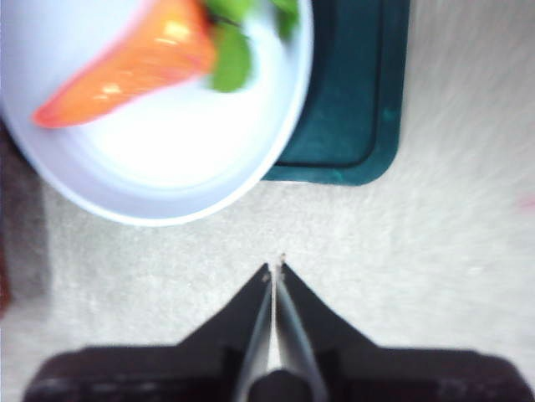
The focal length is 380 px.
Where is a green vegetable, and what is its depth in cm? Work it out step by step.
Position in the image: (232, 64)
Opposite edges: (229, 91), (235, 26)
Size in pixels = √((235 - 229)² + (91 - 26)²) = 65 px
True size ≈ 3.2 cm
Distance = focal length × true size / size in pixels = 380 × 3.2 / 65 = 18.7 cm
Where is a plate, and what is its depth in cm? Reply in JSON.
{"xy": [177, 154], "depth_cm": 22.9}
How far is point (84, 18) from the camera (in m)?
0.222
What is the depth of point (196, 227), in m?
0.250
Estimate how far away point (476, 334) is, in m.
0.220
